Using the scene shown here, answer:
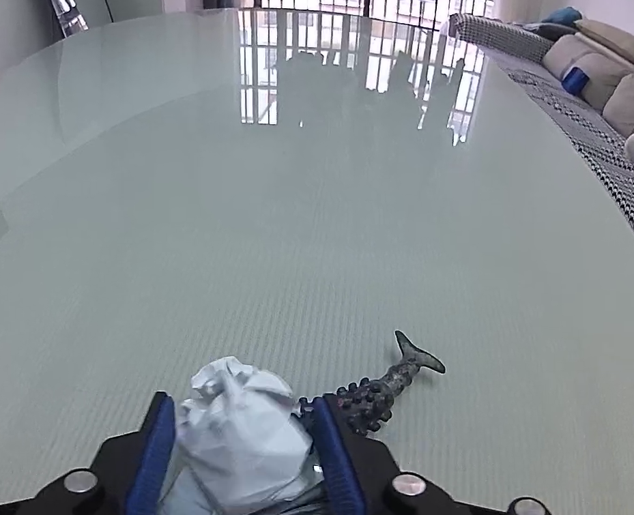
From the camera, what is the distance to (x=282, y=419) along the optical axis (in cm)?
11.1

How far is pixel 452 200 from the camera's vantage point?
0.270 metres

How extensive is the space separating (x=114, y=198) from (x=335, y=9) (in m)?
3.629

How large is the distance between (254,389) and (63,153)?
0.284 meters

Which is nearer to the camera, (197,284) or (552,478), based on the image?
(552,478)

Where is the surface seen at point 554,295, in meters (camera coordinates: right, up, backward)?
(0.139, -0.018, -0.214)

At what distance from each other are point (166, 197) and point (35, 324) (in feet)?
0.377

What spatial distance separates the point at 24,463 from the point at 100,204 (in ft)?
0.555

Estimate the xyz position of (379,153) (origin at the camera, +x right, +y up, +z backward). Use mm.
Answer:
(48, 79, -309)

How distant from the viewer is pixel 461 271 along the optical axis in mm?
219

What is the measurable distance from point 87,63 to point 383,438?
2.023 ft

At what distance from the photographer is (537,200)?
29.0 centimetres

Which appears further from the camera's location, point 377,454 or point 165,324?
point 165,324

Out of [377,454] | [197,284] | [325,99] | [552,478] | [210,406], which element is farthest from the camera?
[325,99]

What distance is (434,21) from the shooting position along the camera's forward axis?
3.089m

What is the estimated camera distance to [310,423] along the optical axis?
0.112 m

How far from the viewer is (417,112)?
1.263 ft

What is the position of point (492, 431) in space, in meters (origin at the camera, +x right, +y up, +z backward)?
(0.074, -0.068, -0.150)

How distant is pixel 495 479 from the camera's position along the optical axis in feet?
0.441

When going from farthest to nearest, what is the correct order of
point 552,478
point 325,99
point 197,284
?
1. point 325,99
2. point 197,284
3. point 552,478

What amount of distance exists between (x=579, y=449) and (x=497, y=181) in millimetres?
211

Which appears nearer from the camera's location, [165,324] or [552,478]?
[552,478]

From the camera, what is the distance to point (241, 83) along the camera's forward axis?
0.411 m
